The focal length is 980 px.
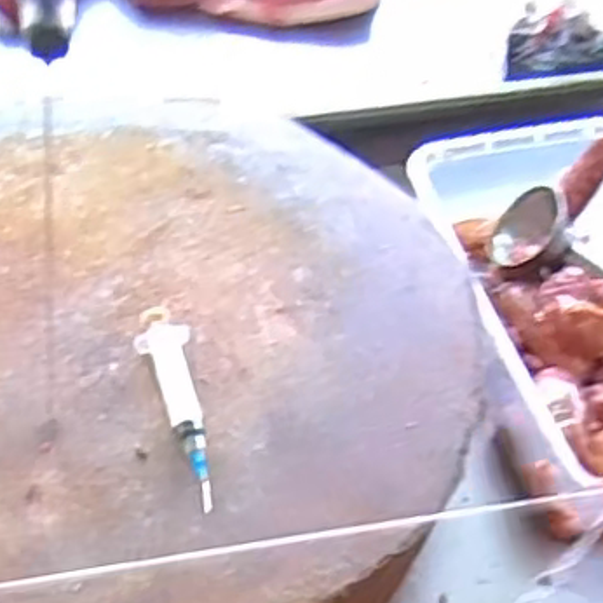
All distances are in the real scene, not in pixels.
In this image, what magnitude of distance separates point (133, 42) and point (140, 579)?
21.07 inches

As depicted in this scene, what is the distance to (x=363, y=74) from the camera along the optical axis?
80.2 centimetres

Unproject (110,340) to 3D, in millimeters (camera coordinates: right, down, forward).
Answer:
(-95, 19, 477)

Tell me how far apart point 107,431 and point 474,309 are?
216mm

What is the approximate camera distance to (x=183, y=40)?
0.827m

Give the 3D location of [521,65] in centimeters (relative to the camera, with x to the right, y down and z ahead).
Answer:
(15.8, -17.1, 76.4)

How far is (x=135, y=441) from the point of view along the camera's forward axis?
1.435ft

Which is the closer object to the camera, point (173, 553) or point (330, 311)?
point (173, 553)

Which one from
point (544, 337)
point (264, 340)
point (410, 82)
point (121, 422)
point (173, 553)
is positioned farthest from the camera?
point (410, 82)

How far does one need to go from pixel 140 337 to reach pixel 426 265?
0.168 metres

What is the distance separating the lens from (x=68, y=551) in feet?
1.298

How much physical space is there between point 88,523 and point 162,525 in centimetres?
3.2

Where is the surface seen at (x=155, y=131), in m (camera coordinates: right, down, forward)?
(-0.088, -0.101, 0.590)

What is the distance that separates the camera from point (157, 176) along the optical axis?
56.0 cm

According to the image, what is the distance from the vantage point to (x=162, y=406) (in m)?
0.451

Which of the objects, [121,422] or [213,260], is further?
[213,260]

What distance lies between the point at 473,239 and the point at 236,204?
7.44 inches

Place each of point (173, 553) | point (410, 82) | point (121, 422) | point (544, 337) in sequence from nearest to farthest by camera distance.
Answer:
point (173, 553) < point (121, 422) < point (544, 337) < point (410, 82)

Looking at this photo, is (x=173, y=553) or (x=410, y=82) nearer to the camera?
(x=173, y=553)

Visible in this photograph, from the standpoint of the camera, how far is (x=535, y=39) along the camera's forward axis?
0.774m

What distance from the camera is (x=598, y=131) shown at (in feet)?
2.177

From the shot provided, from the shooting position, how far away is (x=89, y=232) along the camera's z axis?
0.524m

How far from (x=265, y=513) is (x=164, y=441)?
57mm
